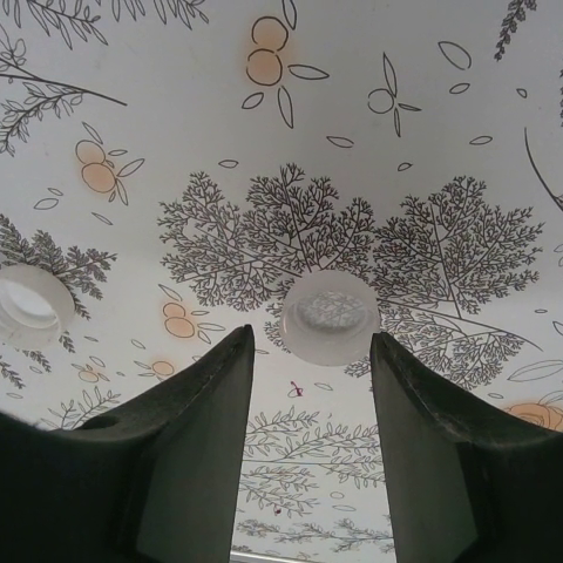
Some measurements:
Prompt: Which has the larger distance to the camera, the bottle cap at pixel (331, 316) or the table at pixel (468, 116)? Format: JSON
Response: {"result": "bottle cap"}

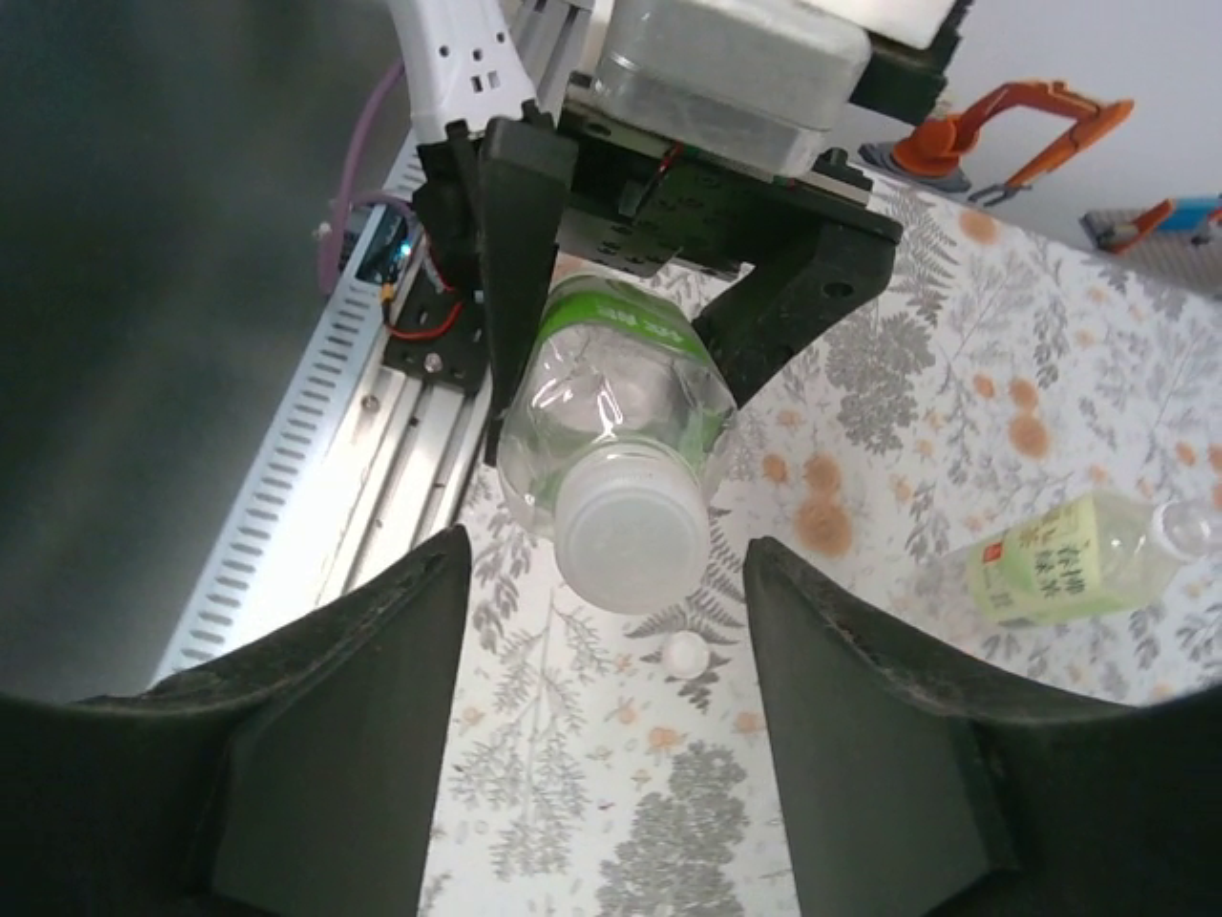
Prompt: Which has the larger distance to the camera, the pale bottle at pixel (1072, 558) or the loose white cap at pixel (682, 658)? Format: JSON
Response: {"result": "loose white cap"}

